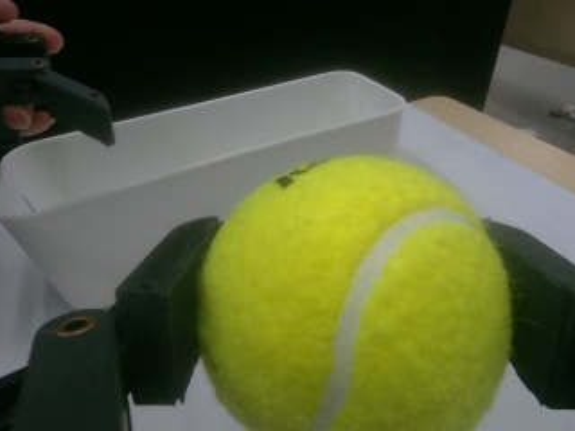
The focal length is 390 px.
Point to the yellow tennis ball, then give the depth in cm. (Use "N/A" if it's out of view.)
(354, 299), 5.9 cm
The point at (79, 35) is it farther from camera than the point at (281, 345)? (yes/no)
yes
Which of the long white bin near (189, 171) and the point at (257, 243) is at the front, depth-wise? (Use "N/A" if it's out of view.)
the point at (257, 243)
